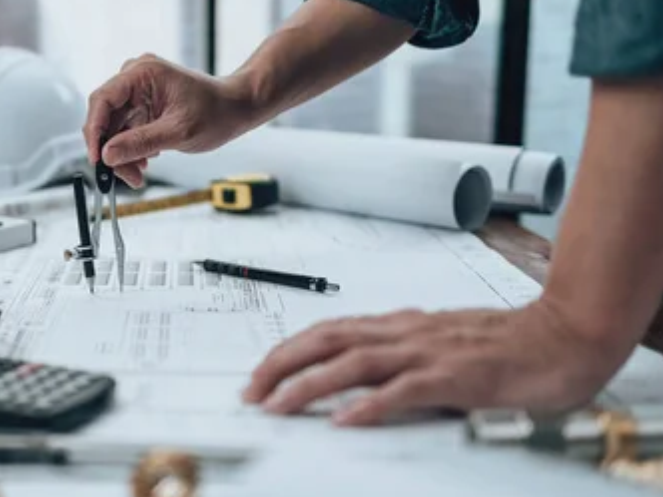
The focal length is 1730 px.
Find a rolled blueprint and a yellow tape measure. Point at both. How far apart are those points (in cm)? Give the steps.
Rolled blueprint: at (344, 176), depth ≈ 165.7 cm
Yellow tape measure: at (216, 196), depth ≈ 169.1 cm
Difference in the image plane ≈ 12.2 cm
Depth difference = 169.1 − 165.7 = 3.4 cm
Total distance = √(difference in the image plane² + depth difference²) = √(12.2² + 3.4²) = 12.7 cm
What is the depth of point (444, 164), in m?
1.599
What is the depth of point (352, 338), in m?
1.134
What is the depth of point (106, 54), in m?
2.130
